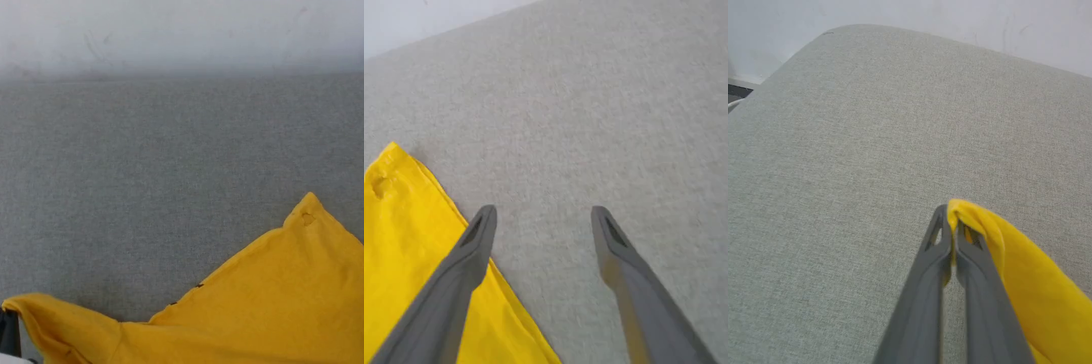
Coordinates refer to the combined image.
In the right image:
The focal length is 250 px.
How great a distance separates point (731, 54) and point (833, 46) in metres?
0.591

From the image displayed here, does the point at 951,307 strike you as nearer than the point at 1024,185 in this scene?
Yes

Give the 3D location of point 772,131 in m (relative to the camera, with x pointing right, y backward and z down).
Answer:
(-0.129, -0.265, -0.048)

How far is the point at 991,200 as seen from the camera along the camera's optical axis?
0.200 m

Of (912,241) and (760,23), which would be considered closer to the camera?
(912,241)

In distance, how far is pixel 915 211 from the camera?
20.1 cm

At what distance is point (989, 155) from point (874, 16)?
0.494 metres

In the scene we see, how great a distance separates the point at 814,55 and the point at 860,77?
0.099 meters

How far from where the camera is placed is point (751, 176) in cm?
23.4

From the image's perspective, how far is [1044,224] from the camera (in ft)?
0.610

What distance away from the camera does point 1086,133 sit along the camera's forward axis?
0.806 ft

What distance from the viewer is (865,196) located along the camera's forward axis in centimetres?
21.2

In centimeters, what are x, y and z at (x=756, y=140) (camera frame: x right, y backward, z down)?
(-14.1, -26.1, -3.8)

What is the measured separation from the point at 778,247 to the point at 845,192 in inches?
2.29

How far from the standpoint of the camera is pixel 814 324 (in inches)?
6.75

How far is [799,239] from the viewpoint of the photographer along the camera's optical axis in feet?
0.651

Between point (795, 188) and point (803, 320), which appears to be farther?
point (795, 188)

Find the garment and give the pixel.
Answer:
(1045, 303)
